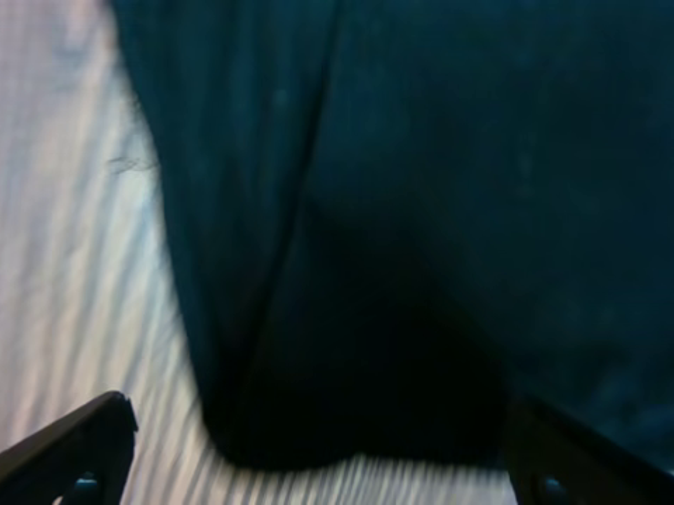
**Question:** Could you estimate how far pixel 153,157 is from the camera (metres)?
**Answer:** 0.126 m

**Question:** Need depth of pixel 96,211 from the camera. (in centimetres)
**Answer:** 13.0 cm

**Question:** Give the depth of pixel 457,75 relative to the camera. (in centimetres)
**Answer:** 11.8 cm

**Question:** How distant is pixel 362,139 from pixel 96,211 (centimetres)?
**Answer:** 8.0 cm

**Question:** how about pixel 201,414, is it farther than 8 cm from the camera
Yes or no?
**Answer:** Yes

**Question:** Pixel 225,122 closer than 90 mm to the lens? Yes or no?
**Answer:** No

